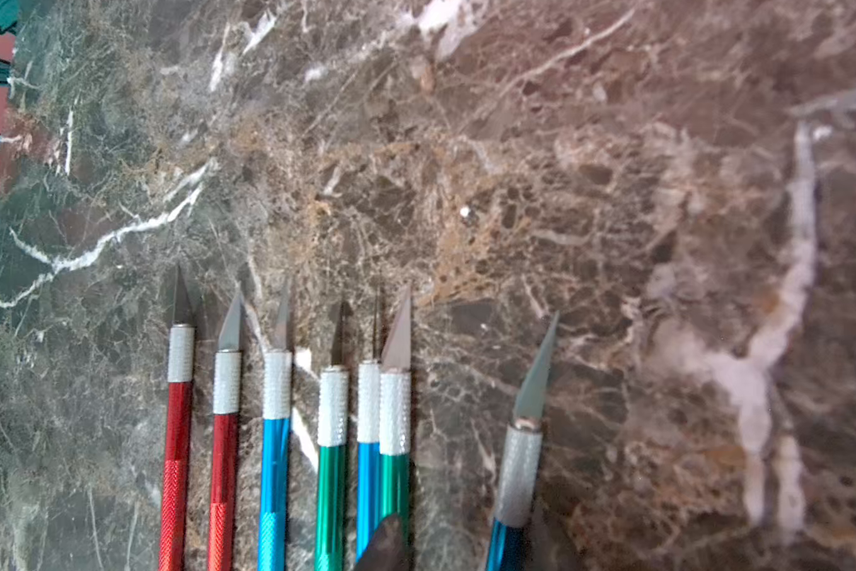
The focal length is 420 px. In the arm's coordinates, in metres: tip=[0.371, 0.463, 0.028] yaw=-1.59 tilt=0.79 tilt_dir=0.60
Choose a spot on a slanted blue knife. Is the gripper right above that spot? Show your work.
Slanted blue knife: at (503, 549)
Going straight down, the gripper lands at: (488, 517)
Offset right in the image ≈ 0.006 m
Offset up in the image ≈ -0.004 m
Image right, in the arm's axes = (cos(yaw), sin(yaw)) = (cos(-1.59), sin(-1.59)) = (-0.019, -1.000)
Image up, in the arm's axes = (-sin(yaw), cos(yaw)) = (1.000, -0.019)
Move = offset right · image right + offset up · image up = 0.006 · (-0.019, -1.000) + (-0.004) · (1.000, -0.019) = (-0.004, -0.006) m
Goal = tip + move = (0.371, 0.463) + (-0.004, -0.006) = (0.367, 0.457) m
Distance to move = √((-0.004)² + (-0.006)²) = 0.007 m
Lined up (within 0.02 m)? 0.007 < 0.02, so yes
